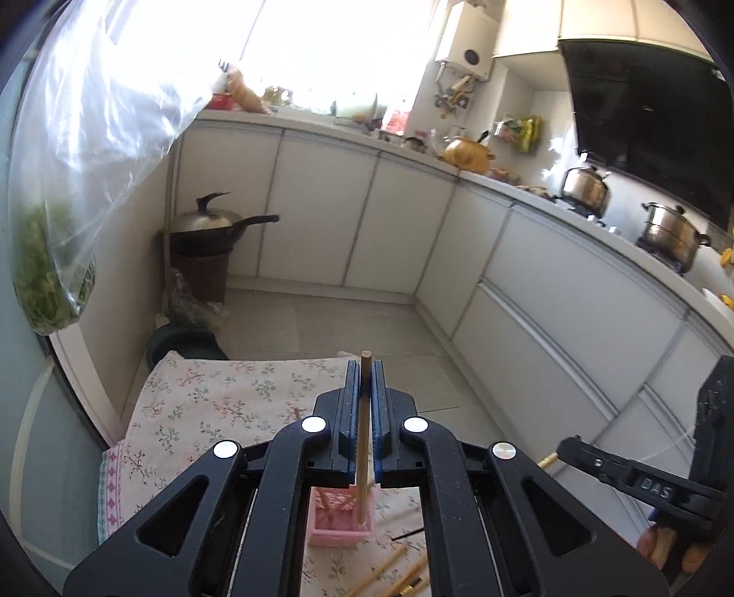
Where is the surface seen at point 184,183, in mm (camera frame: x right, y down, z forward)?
(-717, -459, 870)

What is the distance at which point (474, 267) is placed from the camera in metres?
1.090

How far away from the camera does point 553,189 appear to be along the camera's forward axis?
1213mm

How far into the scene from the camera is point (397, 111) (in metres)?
1.458

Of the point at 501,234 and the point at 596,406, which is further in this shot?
the point at 501,234

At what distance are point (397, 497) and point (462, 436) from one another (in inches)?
22.03

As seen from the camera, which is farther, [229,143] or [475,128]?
[475,128]

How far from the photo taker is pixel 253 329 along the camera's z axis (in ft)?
3.410

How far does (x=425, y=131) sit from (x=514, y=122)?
561mm

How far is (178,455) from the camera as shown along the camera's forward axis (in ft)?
1.054

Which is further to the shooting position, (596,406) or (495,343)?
(495,343)

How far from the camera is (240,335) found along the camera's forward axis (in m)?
0.983

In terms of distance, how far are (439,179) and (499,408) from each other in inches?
39.30

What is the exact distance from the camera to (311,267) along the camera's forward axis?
1.257 metres

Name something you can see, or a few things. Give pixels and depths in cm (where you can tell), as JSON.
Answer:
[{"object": "brown stand", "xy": [206, 276], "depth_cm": 86.3}, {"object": "wooden chopstick", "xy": [364, 441]}, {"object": "pink basket", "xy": [339, 516], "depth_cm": 29.0}, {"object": "floral tablecloth", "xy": [220, 404], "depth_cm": 43.2}]

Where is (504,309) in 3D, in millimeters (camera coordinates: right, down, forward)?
(486, 32, 920)

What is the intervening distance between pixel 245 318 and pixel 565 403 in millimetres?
1183

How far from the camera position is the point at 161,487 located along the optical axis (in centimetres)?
26.2
